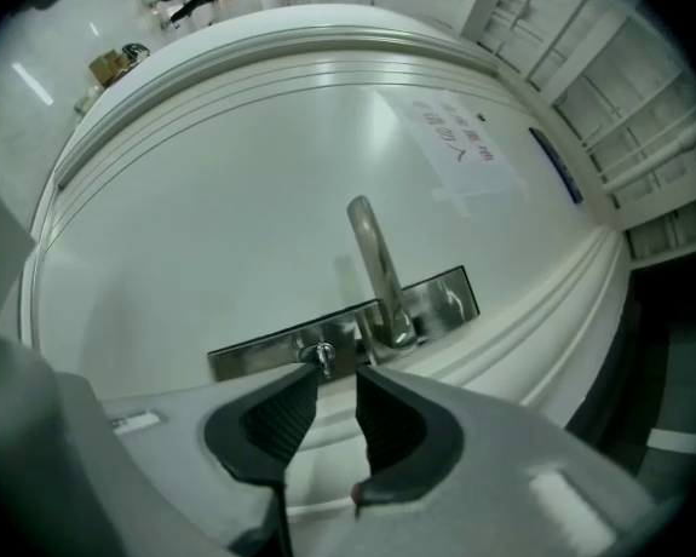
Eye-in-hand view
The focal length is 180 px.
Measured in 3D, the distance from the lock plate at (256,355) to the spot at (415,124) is 439 mm.
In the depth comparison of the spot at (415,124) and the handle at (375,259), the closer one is the handle at (375,259).
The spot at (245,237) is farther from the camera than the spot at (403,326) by 56 mm.
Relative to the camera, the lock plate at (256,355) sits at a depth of 168 mm.
